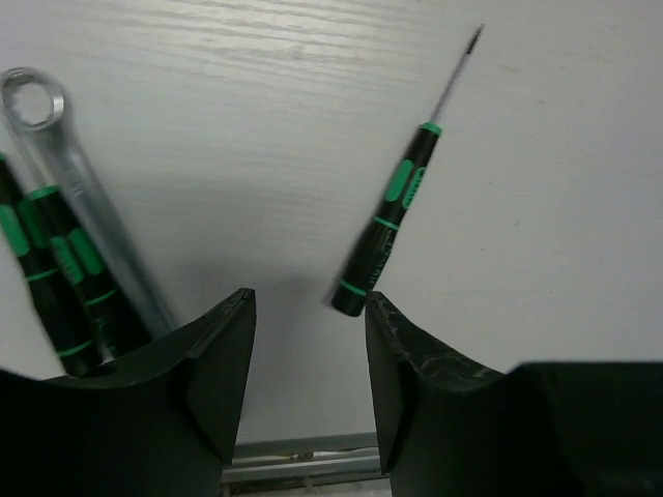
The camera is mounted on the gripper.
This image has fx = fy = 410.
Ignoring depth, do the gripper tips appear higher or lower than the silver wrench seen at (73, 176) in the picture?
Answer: lower
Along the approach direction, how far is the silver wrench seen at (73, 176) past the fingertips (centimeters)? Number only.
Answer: 4.5
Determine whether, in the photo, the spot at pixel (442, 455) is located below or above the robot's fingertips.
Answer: below
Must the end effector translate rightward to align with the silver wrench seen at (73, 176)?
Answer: no
